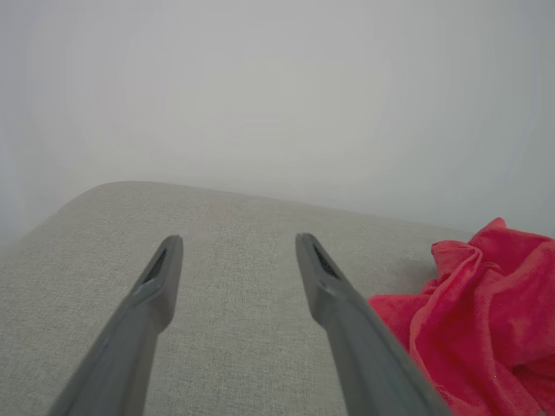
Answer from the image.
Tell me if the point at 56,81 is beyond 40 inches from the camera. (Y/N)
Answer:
N
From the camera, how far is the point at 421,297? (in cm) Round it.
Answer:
That's 26 centimetres.
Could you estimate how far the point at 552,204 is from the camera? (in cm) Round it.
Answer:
72 centimetres, roughly.
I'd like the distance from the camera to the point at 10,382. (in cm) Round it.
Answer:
Approximately 18 centimetres.
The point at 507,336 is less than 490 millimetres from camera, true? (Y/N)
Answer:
Y
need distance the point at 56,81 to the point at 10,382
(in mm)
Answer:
I'd say 563 millimetres.
